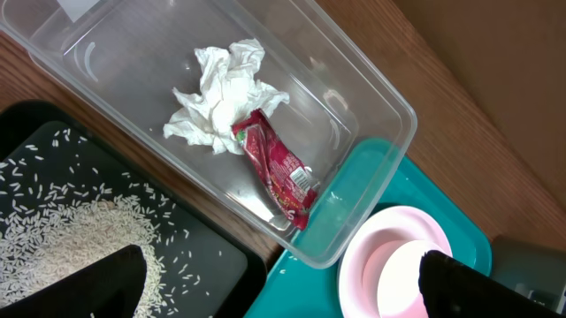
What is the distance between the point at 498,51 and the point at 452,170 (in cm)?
17.8

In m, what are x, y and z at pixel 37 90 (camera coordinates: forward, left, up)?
(0.265, 0.230, 0.065)

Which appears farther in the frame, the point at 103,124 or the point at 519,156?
the point at 519,156

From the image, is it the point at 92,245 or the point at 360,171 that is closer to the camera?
the point at 92,245

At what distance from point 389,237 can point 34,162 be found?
0.40 m

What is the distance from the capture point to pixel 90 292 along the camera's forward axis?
6.9 centimetres

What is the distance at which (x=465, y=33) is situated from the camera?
1.301 ft

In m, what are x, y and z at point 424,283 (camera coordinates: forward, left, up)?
(0.093, -0.046, -0.041)

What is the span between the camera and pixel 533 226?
1.670 ft

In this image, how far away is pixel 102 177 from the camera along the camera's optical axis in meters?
0.28

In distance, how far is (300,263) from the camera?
345mm

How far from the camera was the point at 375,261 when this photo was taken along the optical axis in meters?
0.35

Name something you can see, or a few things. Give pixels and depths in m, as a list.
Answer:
- white tissue [217, 97]: 0.272 m

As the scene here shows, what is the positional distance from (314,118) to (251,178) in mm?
110

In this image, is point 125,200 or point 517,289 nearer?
point 125,200

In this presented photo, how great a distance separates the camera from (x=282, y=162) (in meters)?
0.31

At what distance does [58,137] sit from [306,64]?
10.57 inches

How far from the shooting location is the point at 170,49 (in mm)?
307
